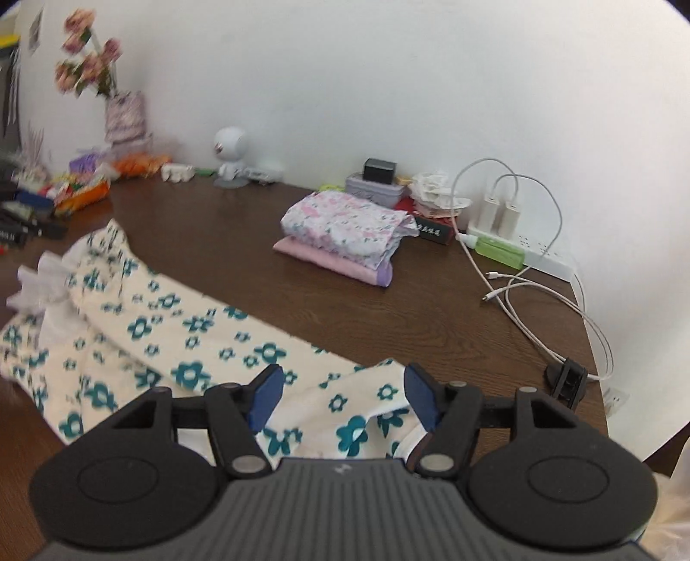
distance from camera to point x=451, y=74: 45.1 cm.
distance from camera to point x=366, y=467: 5.5 cm.
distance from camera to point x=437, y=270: 45.1 cm.
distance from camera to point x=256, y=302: 35.2 cm.
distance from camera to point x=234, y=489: 4.7 cm.
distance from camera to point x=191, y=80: 65.2 cm.
